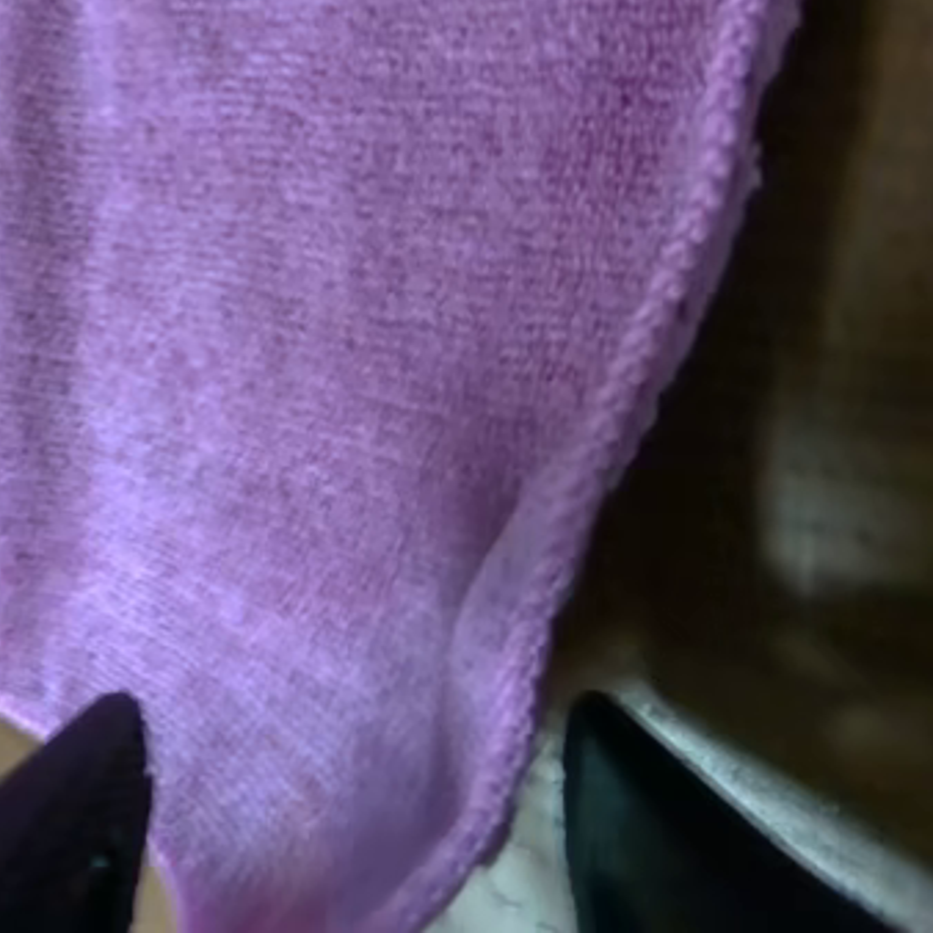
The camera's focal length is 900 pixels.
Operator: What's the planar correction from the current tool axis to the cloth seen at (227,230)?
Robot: 0.7 in to the left; 1.7 in up.
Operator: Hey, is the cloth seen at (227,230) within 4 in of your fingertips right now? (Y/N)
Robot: Y.
